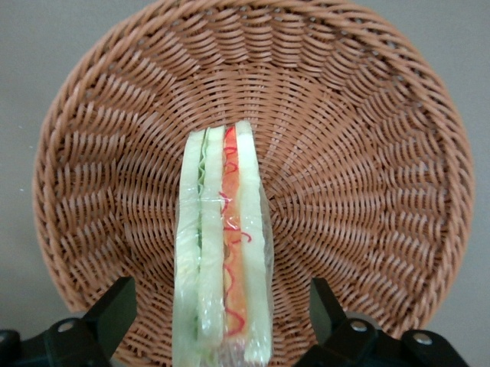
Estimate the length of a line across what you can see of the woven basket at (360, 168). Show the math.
True span ≈ 28.7 cm
Opposite edges: (34, 183), (473, 183)
Span in the image = 473 - 34 = 439 px
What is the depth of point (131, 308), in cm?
14.3
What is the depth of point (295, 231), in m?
0.24
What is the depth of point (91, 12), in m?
0.23
